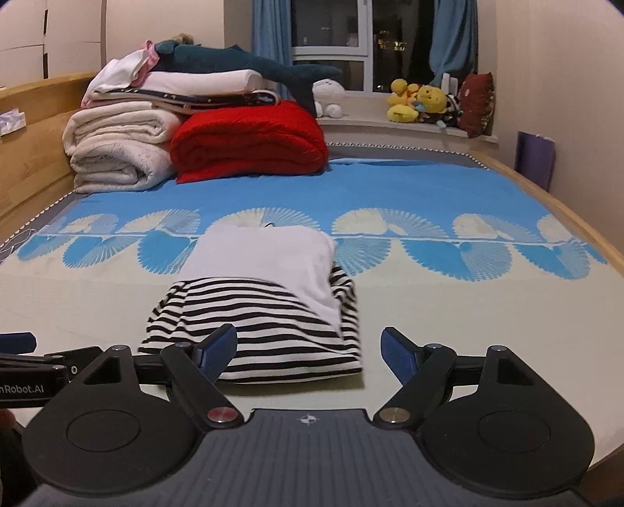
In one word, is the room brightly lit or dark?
Bright
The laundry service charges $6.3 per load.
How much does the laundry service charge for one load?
The laundry service charges $6.3 per load.
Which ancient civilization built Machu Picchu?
Machu Picchu was built by the Inca.
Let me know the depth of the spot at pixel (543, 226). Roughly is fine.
0.66 m.
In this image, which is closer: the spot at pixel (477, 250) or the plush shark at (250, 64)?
The spot at pixel (477, 250).
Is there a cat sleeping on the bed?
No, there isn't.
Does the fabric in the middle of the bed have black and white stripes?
Yes, it does.
